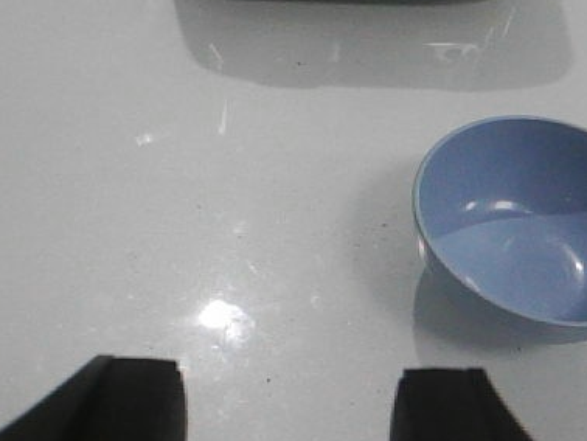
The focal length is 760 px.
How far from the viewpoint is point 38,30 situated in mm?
540

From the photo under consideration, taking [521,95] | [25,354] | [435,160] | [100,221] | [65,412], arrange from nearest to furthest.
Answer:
[65,412]
[25,354]
[435,160]
[100,221]
[521,95]

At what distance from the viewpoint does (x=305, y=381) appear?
0.38 meters

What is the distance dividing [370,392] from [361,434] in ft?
0.07

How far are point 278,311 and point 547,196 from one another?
170mm

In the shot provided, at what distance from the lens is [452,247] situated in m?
0.43

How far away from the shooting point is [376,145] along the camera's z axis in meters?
0.49

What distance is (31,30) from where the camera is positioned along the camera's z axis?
0.54 meters

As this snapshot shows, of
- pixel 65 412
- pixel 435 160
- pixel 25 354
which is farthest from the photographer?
pixel 435 160

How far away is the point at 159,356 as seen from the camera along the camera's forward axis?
15.34 inches

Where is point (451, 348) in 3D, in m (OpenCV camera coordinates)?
(0.083, 0.067, 0.398)

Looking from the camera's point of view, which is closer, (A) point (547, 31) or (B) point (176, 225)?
(B) point (176, 225)

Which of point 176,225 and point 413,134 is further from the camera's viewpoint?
point 413,134

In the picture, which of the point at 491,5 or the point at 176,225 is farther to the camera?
the point at 491,5

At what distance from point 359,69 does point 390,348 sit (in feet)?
0.72

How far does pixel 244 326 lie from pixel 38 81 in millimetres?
232

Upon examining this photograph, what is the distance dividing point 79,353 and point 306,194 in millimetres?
160

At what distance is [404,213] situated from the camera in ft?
1.49

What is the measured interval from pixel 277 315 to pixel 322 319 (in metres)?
0.02

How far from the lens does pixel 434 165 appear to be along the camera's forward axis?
409mm

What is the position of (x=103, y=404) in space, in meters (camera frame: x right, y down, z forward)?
(-0.026, 0.025, 0.103)

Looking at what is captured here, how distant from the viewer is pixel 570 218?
436mm

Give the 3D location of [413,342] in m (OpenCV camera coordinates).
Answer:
(0.063, 0.064, 0.399)
